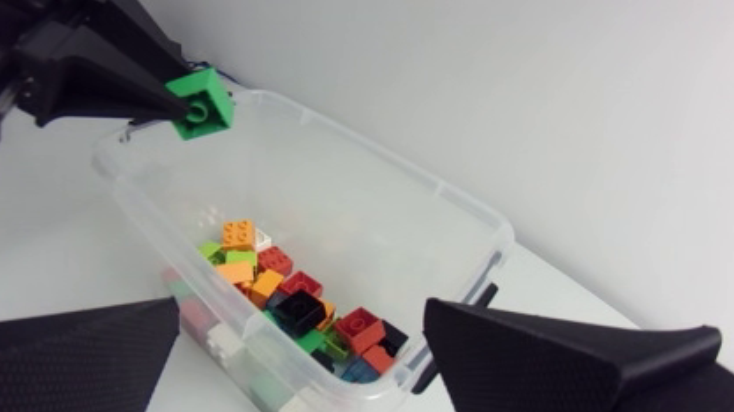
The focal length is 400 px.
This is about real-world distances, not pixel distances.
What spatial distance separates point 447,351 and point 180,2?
1103 mm

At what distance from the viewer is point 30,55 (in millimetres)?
119

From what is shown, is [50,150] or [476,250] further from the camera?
[50,150]

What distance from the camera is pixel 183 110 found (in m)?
0.19

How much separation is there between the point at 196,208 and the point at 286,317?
0.472ft

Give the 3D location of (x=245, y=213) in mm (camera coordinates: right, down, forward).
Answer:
(-134, 9, 428)

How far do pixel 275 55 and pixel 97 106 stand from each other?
0.64m

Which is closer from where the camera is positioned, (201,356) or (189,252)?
(189,252)

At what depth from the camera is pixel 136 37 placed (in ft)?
0.61

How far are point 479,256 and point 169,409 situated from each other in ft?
0.92

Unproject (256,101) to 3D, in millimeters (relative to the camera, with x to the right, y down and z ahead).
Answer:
(-107, -104, 374)

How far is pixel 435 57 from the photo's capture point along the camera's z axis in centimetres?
55.4

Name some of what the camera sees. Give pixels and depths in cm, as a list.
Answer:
- container (467,236): 29.5 cm

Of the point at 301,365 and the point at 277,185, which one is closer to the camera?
the point at 301,365

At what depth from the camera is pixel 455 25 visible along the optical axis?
1.683 ft

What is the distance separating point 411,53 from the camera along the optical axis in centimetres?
57.6

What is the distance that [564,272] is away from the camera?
548 mm

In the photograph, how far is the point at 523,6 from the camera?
44.2 centimetres
